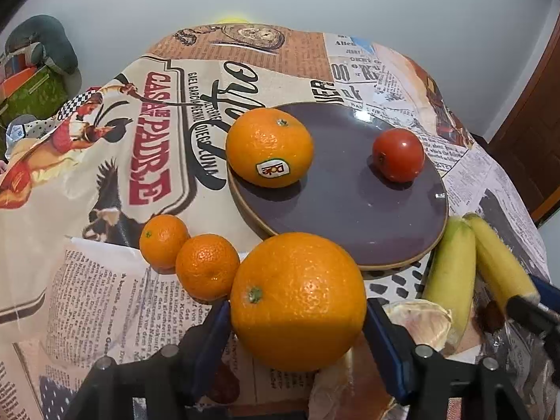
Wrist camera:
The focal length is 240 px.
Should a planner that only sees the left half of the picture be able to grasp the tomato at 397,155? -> no
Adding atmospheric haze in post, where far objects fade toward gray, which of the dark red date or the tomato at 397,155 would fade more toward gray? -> the tomato
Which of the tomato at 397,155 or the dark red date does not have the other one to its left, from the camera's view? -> the dark red date
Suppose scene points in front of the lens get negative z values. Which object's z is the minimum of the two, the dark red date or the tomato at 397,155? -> the tomato
